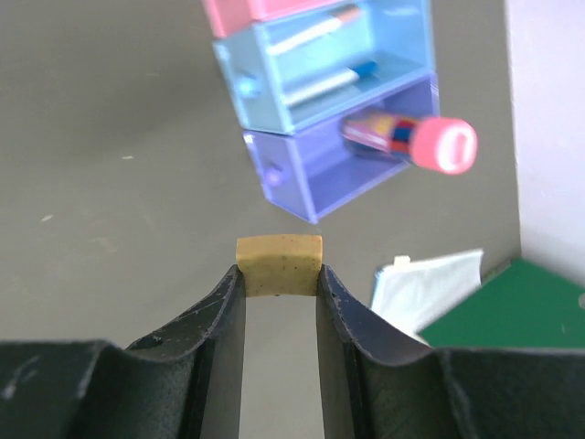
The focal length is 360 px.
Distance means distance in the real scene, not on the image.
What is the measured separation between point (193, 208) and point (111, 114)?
0.320 ft

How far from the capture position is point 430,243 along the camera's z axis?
1.682ft

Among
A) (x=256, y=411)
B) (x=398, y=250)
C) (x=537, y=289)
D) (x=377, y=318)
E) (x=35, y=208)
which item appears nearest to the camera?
(x=377, y=318)

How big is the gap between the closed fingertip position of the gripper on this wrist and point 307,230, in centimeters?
24.2

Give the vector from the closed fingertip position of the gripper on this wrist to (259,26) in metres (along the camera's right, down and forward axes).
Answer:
(-0.018, -0.146, 0.079)

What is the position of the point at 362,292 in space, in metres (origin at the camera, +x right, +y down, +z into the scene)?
(0.090, 0.090, 0.462)

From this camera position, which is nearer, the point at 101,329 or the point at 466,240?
the point at 101,329

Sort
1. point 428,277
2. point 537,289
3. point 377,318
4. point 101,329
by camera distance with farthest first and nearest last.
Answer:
point 537,289, point 428,277, point 101,329, point 377,318

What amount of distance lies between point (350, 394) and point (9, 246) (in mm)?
283

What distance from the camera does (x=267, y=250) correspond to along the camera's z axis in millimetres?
133

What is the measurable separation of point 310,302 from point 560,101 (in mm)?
434

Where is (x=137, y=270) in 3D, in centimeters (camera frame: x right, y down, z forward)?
(-13.2, 4.1, 30.4)

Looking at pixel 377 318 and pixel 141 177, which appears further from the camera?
pixel 141 177

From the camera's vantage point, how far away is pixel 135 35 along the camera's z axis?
0.259 m

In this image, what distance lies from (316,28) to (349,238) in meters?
0.224

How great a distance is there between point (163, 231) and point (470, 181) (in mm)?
437

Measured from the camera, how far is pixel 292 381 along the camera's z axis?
0.438 meters

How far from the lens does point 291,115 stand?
31.6 cm

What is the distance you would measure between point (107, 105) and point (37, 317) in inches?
6.73

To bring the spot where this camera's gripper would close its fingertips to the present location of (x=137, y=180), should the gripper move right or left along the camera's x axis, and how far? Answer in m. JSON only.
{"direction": "left", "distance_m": 0.120}

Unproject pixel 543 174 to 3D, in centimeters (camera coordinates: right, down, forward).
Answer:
(39.2, -7.5, 55.3)

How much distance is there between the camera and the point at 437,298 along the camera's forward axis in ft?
1.803

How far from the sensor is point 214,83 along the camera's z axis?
0.298 metres

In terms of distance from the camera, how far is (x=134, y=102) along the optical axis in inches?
10.65

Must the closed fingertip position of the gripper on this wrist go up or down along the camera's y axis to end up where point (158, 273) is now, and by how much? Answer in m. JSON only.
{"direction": "down", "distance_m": 0.025}

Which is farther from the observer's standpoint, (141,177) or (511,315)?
(511,315)

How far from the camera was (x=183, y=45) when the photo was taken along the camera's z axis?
0.910ft
